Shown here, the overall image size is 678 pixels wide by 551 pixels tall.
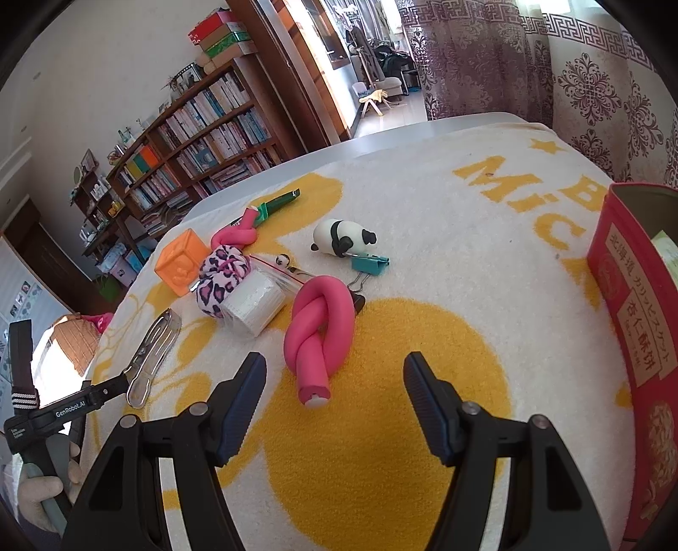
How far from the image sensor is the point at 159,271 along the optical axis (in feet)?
0.86

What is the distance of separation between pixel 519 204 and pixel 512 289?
10.1 cm

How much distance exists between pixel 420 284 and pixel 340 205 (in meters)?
0.15

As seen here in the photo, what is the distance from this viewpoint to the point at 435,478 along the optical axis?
90 millimetres

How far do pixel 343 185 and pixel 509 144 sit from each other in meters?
0.24

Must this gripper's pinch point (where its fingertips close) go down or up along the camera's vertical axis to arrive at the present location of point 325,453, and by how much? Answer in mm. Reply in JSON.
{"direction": "down", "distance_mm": 51}

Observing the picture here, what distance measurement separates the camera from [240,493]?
0.11m

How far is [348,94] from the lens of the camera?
2.61 m

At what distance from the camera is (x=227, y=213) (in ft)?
1.37

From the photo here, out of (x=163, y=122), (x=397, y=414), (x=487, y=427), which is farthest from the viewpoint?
(x=163, y=122)

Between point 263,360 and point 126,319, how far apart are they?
380 mm

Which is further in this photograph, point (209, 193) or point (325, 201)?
point (209, 193)

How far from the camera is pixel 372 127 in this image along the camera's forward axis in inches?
99.21

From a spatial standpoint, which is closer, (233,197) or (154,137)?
(233,197)

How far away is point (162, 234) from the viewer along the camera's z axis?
190.7 cm

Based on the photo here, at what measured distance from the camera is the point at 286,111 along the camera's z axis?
1195mm

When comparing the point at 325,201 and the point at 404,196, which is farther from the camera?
the point at 325,201

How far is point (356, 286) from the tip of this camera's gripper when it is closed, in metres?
0.07

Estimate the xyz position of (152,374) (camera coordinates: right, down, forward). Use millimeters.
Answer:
(-187, 87, 211)

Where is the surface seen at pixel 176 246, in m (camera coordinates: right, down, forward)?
(-0.197, -0.053, 0.281)

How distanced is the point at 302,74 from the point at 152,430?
162.5cm

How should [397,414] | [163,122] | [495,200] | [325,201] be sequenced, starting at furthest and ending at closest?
[163,122] → [325,201] → [495,200] → [397,414]

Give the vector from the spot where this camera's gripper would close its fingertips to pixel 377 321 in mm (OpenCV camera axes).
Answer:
(27, -16, 35)

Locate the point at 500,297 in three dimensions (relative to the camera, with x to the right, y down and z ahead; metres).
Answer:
(0.104, 0.005, 0.138)

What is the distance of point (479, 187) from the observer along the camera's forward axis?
0.21m

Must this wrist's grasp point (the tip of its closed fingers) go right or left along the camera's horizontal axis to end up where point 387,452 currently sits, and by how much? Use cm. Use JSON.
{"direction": "right", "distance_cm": 2.6}

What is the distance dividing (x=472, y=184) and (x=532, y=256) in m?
0.11
